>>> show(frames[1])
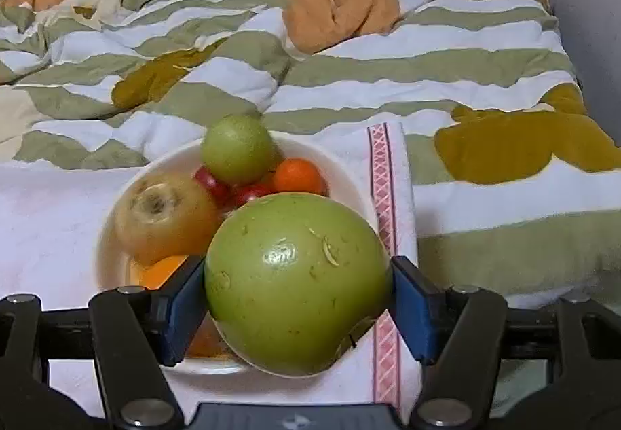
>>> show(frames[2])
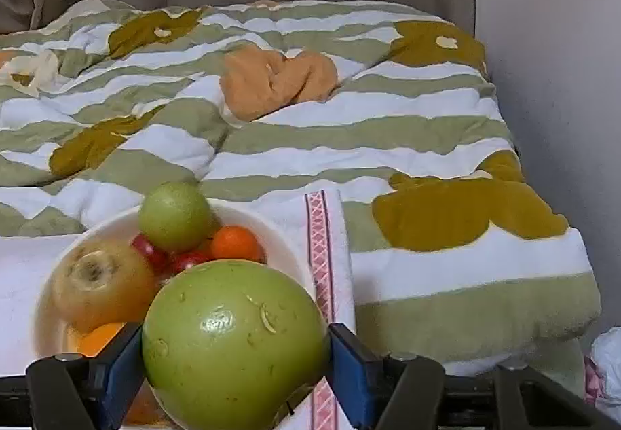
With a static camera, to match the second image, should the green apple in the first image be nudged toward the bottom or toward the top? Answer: toward the bottom
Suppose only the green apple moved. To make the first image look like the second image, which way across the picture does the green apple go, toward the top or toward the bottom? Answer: toward the bottom
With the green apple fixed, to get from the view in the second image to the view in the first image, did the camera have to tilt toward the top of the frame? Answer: no
